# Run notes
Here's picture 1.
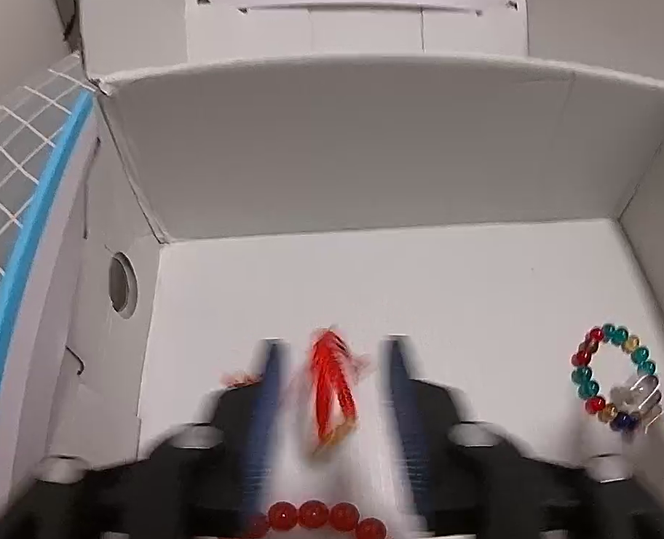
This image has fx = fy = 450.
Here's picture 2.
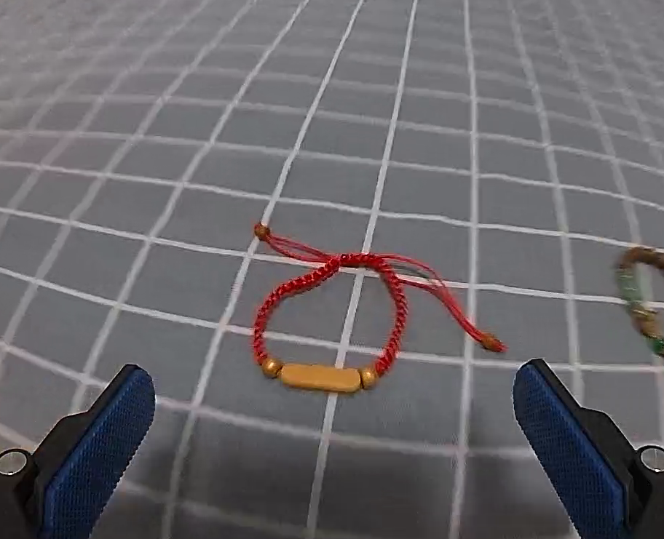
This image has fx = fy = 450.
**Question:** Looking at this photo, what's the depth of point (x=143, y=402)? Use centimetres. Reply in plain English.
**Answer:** From the lens, point (x=143, y=402) is about 10.4cm away.

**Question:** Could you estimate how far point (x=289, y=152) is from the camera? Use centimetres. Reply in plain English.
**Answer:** The distance from the camera to point (x=289, y=152) comes out to 23.9cm.

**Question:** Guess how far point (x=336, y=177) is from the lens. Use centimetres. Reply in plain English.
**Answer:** In this image, the depth of point (x=336, y=177) is roughly 23.0cm.

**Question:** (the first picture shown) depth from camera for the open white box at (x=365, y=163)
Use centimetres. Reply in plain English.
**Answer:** In camera coordinates, the open white box at (x=365, y=163) has a depth of 23.3cm.

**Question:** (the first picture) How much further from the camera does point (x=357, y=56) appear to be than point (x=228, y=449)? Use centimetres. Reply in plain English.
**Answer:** How much farther point (x=357, y=56) is than point (x=228, y=449) from the camera: 9.9cm.

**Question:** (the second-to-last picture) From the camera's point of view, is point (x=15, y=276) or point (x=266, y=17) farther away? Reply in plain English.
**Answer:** Comparing how far point (x=266, y=17) and point (x=15, y=276) are from the camera, the farther is point (x=266, y=17).

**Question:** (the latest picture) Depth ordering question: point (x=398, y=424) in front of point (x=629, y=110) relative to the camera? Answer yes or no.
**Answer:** yes

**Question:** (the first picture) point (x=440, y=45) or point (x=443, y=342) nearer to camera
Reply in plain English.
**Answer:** Of point (x=440, y=45) and point (x=443, y=342), the shallower in depth is point (x=443, y=342).

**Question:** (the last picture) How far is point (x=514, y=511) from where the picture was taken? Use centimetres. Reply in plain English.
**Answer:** Along the camera's viewing axis, point (x=514, y=511) is 13.8cm out.

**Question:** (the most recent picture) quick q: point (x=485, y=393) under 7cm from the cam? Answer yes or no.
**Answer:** no

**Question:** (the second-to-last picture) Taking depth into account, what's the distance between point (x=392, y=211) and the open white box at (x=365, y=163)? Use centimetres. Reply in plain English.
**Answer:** Point (x=392, y=211) and the open white box at (x=365, y=163) sit about 4.3cm from each other.

